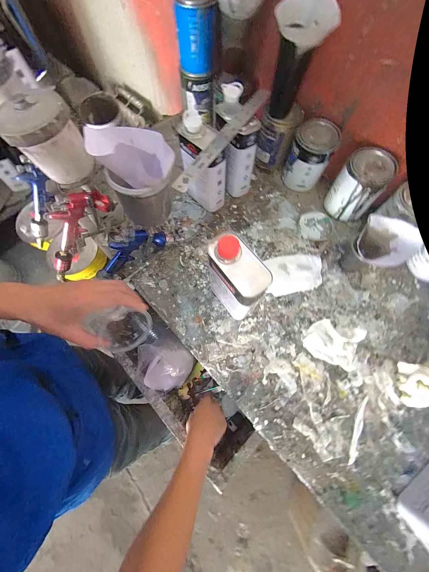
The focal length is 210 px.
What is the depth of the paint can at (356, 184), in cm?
52.7
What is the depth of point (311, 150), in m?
0.52
